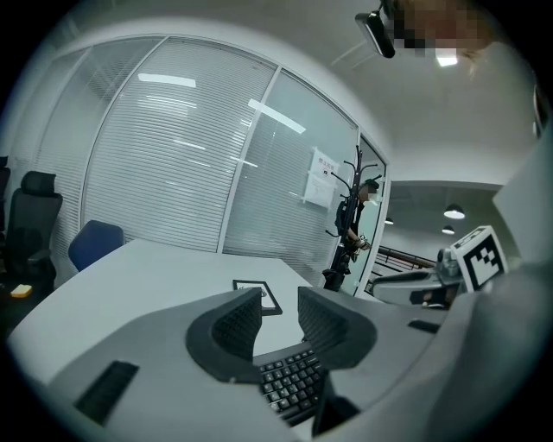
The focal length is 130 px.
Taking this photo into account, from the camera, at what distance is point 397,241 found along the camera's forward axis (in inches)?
166.00

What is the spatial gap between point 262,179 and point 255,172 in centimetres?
6.6

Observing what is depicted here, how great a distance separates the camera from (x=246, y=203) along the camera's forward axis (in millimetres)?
834

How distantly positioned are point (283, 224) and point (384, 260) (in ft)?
14.718

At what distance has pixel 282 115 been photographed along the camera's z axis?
830mm

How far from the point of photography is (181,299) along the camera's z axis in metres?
0.313

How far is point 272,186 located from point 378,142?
5.739ft

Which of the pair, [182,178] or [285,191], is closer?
[182,178]

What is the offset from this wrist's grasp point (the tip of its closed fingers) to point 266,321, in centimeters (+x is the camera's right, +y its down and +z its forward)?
(-4.0, 25.1, 22.6)

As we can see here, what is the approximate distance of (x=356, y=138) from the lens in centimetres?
118.7

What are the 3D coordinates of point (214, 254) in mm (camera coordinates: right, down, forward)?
(-383, 202, 739)

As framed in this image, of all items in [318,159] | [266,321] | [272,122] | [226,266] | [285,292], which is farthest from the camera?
[318,159]

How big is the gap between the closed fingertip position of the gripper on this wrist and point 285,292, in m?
0.497

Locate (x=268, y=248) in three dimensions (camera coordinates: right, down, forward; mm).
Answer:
(-66, 199, 944)

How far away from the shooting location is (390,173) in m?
1.605

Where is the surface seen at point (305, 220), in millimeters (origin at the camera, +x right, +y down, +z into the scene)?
(230, -6, 1041)

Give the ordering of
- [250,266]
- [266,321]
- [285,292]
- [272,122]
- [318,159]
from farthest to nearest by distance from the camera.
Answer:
[318,159] > [272,122] > [250,266] > [285,292] > [266,321]

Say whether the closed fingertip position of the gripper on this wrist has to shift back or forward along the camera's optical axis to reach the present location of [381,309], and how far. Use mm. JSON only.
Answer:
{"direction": "back", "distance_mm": 59}

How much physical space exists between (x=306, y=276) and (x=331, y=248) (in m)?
0.375

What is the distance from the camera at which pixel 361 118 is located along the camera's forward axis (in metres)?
1.195

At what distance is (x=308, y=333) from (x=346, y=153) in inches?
58.42

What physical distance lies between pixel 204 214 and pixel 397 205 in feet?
21.583

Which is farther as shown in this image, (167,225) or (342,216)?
(342,216)

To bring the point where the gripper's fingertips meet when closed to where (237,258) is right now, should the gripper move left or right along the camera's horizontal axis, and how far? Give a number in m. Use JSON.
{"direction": "left", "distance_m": 0.258}

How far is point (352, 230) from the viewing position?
1237 mm

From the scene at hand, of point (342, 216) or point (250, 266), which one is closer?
point (250, 266)

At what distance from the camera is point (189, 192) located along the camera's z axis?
0.672m
